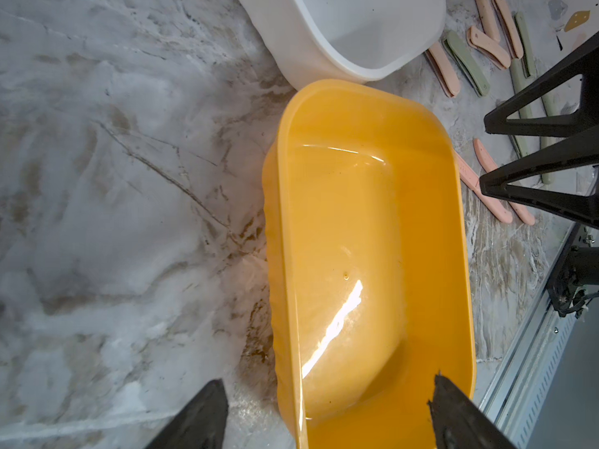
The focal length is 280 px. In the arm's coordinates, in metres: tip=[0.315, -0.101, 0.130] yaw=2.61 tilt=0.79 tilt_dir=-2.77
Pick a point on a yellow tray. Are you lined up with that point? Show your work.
Yellow tray: at (368, 254)
Where the gripper would land, going straight down: (242, 333)
Gap right in the image ~ 0.107 m
Gap up in the image ~ 0.054 m
Image right, in the arm's axes = (cos(yaw), sin(yaw)) = (cos(2.61), sin(2.61)) = (-0.862, 0.507)
Image up, in the arm's axes = (-sin(yaw), cos(yaw)) = (-0.507, -0.862)
Move = gap right * image right + gap up * image up = 0.107 * (-0.862, 0.507) + 0.054 * (-0.507, -0.862) = (-0.120, 0.008) m
New position = tip + move = (0.315, -0.101) + (-0.120, 0.008) = (0.195, -0.093) m
Distance to move = sqrt((-0.120)**2 + 0.008**2) = 0.120 m
Lined up (within 0.02 m)? 0.120 >= 0.02, so no
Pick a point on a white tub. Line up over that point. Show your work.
White tub: at (338, 29)
Where the gripper would land, going straight down: (242, 333)
Gap right in the image ~ 0.075 m
Gap up in the image ~ 0.245 m
Image right, in the arm's axes = (cos(yaw), sin(yaw)) = (cos(2.61), sin(2.61)) = (-0.862, 0.507)
Image up, in the arm's axes = (-sin(yaw), cos(yaw)) = (-0.507, -0.862)
Move = gap right * image right + gap up * image up = 0.075 * (-0.862, 0.507) + 0.245 * (-0.507, -0.862) = (-0.189, -0.173) m
New position = tip + move = (0.315, -0.101) + (-0.189, -0.173) = (0.126, -0.274) m
Distance to move = sqrt((-0.189)**2 + (-0.173)**2) = 0.256 m
Lined up before moving (within 0.02 m)? 0.256 >= 0.02, so no
